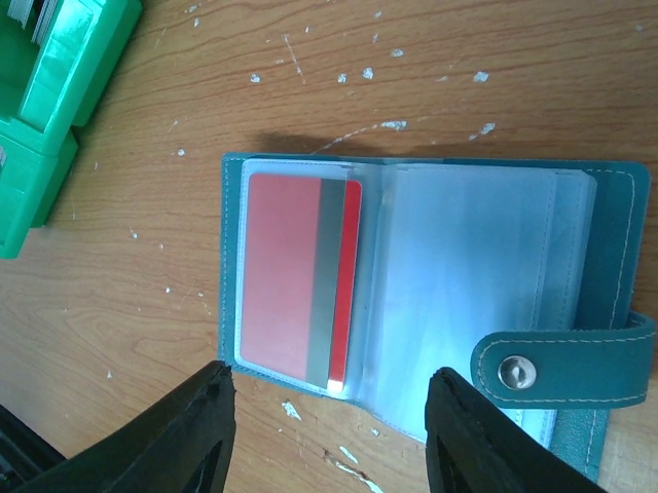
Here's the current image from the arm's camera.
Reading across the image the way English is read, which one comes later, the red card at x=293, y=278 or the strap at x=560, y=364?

the strap

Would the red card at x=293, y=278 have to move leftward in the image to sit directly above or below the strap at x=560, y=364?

no

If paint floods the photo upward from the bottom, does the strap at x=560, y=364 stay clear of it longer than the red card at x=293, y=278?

no

